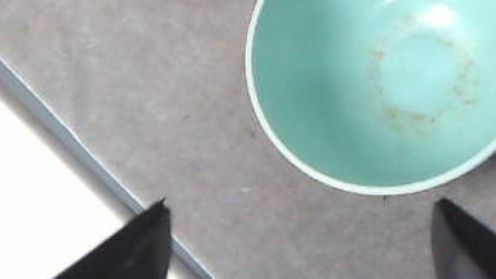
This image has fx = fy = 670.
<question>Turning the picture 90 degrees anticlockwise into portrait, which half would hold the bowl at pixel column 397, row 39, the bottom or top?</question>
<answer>Top.</answer>
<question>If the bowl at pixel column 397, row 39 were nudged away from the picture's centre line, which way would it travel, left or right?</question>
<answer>Right.</answer>
